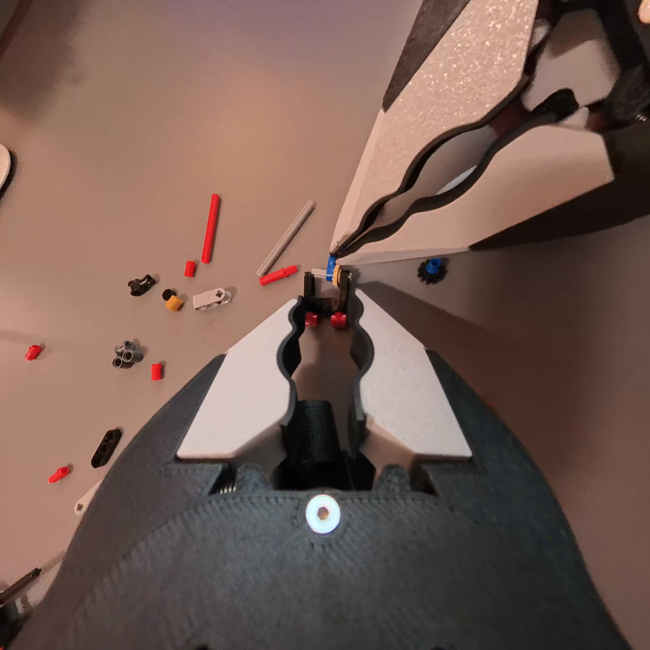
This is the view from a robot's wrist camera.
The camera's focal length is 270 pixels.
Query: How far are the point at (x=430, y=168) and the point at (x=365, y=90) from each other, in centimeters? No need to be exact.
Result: 7 centimeters
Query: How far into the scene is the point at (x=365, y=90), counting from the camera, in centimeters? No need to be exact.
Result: 18 centimeters
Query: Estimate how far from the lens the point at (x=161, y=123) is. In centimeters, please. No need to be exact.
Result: 21 centimeters
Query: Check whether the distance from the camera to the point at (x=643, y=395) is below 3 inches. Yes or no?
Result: No
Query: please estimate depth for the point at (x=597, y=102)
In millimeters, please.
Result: 81 millimeters
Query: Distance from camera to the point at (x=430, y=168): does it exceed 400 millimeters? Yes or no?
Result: No
